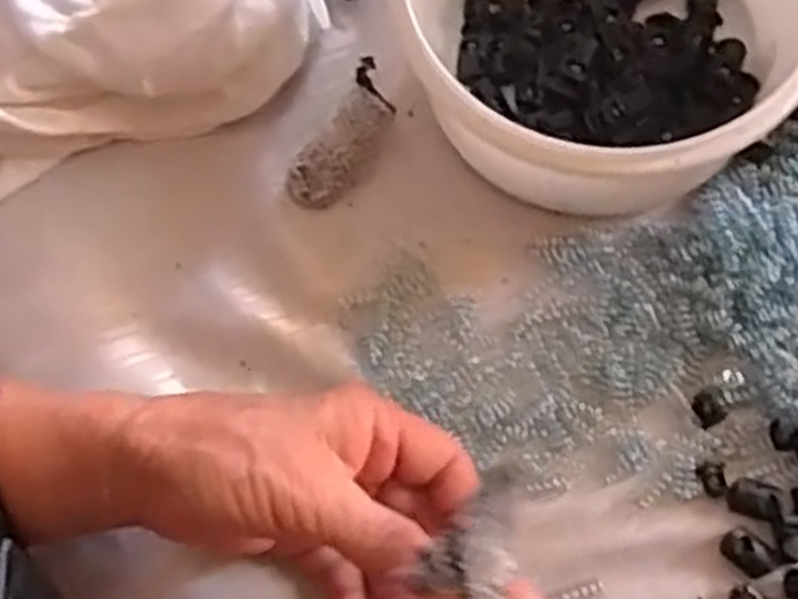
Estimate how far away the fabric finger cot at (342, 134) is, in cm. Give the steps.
Edges: (377, 67), (289, 199)
Actual size ≈ 6.6 cm
Apparent size = √((377 - 289)² + (199 - 67)²) = 159 px
Focal length ≈ 960 px
Depth = focal length × actual size / apparent size = 960 × 6.6 / 159 = 39.8 cm
